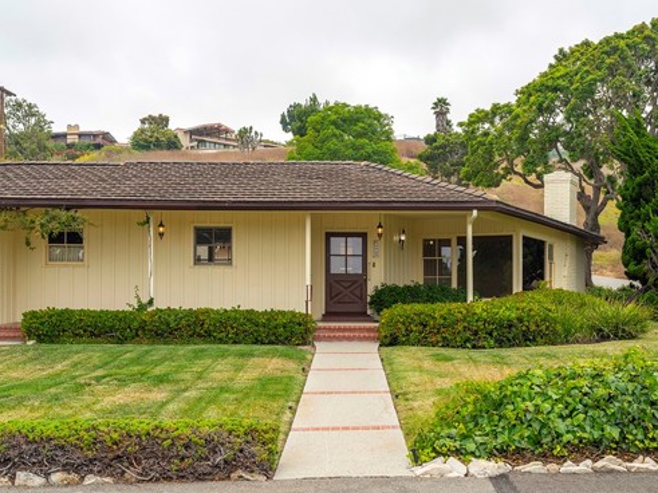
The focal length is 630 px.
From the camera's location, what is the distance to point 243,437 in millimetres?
5388

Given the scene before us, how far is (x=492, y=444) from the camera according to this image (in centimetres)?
537

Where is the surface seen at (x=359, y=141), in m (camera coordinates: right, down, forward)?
(2.12, -7.21, 42.99)

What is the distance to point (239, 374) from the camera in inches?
357

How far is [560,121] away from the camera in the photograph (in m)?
25.9

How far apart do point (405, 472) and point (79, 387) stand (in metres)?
4.92

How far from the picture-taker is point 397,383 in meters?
8.53

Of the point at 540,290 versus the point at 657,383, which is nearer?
the point at 657,383

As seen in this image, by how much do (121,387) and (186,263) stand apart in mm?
6187

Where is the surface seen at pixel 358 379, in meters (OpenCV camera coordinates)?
(0.43, 1.92, 9.09)

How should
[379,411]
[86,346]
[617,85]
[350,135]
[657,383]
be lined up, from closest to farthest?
[657,383]
[379,411]
[86,346]
[617,85]
[350,135]

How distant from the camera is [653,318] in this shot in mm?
15723

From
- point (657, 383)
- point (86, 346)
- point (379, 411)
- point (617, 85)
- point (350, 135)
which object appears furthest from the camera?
point (350, 135)

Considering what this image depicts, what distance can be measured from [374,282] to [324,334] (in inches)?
95.1

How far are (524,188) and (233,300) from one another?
60646mm

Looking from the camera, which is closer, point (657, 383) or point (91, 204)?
point (657, 383)

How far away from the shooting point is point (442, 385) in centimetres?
826

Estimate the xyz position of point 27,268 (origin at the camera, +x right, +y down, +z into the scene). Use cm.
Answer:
(-675, 49, 1431)

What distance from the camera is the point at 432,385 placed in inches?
326

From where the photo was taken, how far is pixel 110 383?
855 cm

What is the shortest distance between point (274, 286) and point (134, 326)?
3235mm

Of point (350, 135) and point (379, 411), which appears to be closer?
point (379, 411)

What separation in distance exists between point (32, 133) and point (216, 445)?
59.4 m
